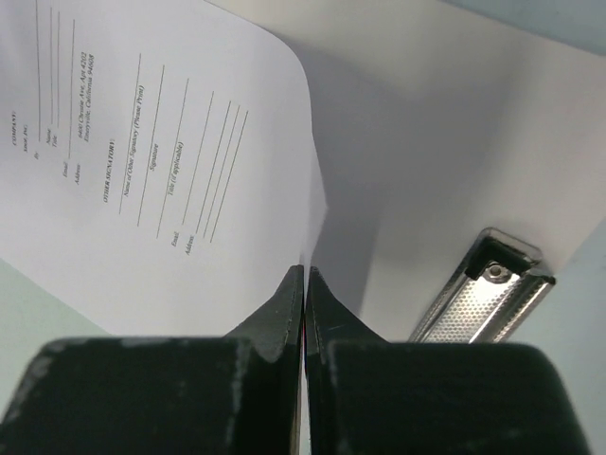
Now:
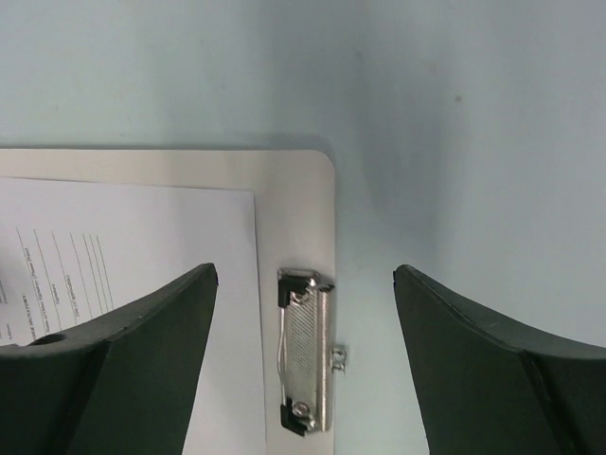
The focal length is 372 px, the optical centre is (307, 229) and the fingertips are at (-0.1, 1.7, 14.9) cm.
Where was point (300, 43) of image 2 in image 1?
out of view
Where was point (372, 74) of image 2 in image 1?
out of view
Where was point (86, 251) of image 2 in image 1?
[222, 124]
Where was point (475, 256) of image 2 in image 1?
out of view
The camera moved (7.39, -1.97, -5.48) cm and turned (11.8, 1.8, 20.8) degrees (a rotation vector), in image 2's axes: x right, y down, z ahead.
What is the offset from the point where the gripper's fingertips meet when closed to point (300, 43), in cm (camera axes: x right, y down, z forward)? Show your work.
In image 1: out of view, so can't triangulate
Depth: about 15.5 cm
Right of the camera: about -0.3 cm
Down from the camera: about -7.9 cm
Offset = (right, down, depth) - fingertips = (-0.3, -7.9, 15.5) - (-0.1, 1.7, 14.9) = (-0.2, -9.6, 0.6) cm
Between the fingers? no
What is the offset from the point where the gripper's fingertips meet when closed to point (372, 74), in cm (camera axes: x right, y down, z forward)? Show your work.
In image 1: out of view, so can't triangulate
Depth: about 15.1 cm
Right of the camera = (x - centre x) * depth / focal length = (372 - 307) * 15.1 / 372 = 2.6 cm
Down from the camera = (y - centre y) * depth / focal length = (74 - 229) * 15.1 / 372 = -6.3 cm
Offset = (right, down, depth) - fingertips = (2.6, -6.3, 15.1) - (-0.1, 1.7, 14.9) = (2.7, -8.0, 0.2) cm
Between the fingers? no
